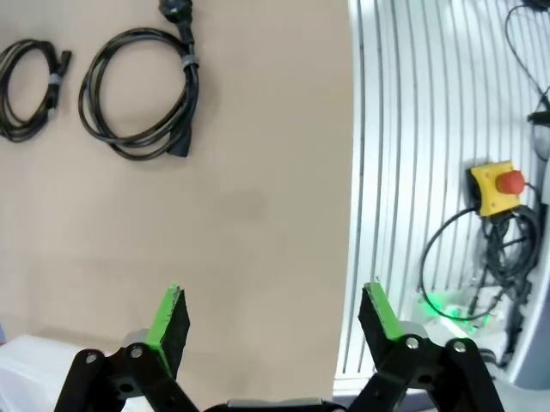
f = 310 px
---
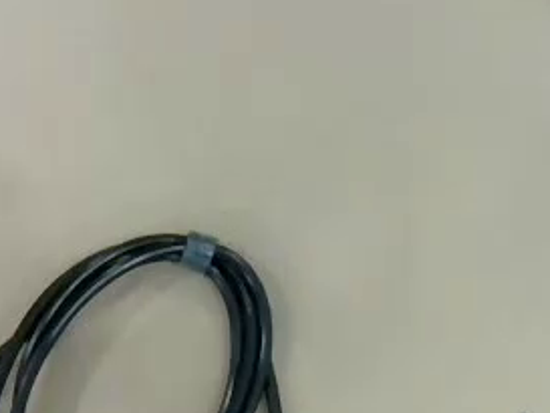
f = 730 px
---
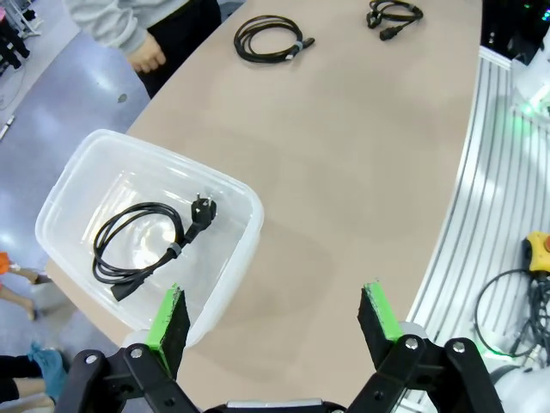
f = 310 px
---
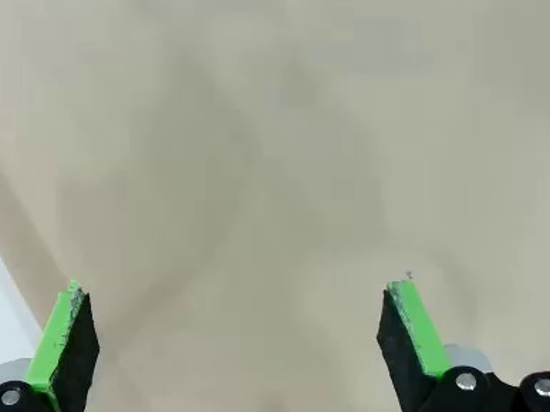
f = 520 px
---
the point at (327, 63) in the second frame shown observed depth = 14.5 inches.
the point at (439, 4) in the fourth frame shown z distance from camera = 9.6 inches.
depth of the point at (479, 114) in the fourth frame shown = 9.5 inches.
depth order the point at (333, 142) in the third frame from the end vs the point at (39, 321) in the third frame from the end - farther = The point at (333, 142) in the third frame from the end.
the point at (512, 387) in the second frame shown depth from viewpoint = 13.1 inches.
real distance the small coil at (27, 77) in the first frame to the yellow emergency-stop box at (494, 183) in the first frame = 28.7 inches.
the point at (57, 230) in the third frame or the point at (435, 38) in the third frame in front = The point at (57, 230) in the third frame.
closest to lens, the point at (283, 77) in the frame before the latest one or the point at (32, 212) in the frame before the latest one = The point at (283, 77) in the frame before the latest one.
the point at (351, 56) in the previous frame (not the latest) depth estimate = 22.4 inches.
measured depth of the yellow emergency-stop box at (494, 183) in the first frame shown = 16.1 inches.
